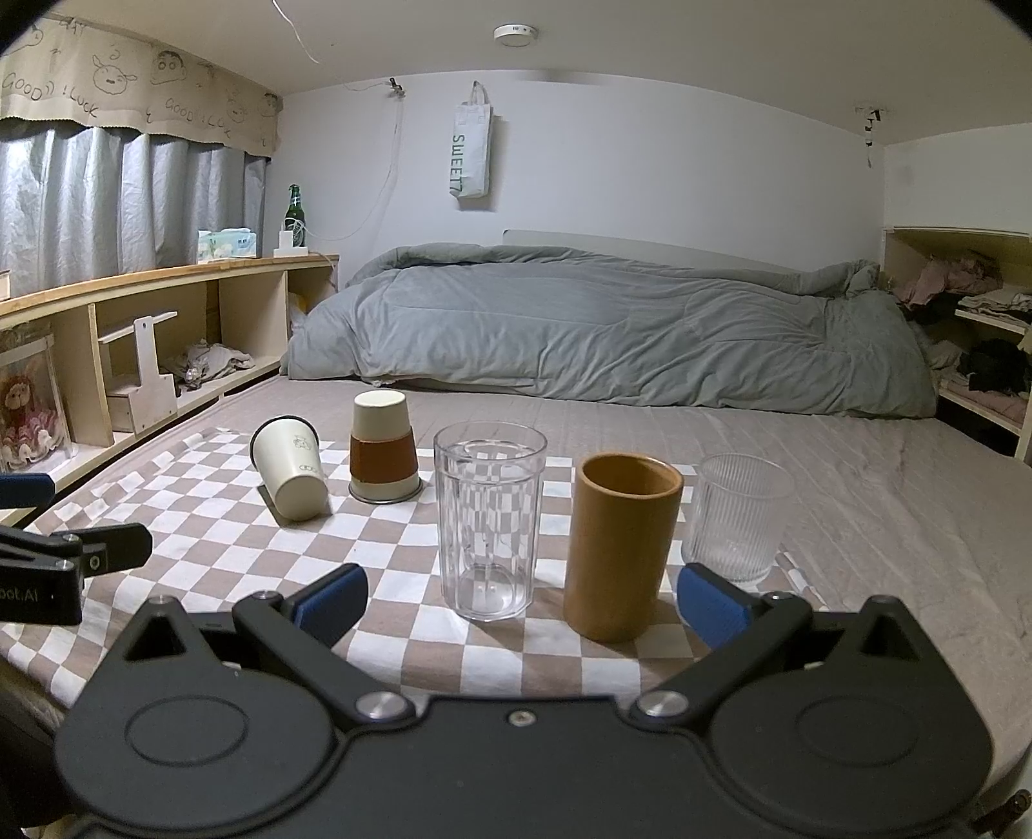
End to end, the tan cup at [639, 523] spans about 5 in.
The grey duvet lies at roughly 46 in from the camera.
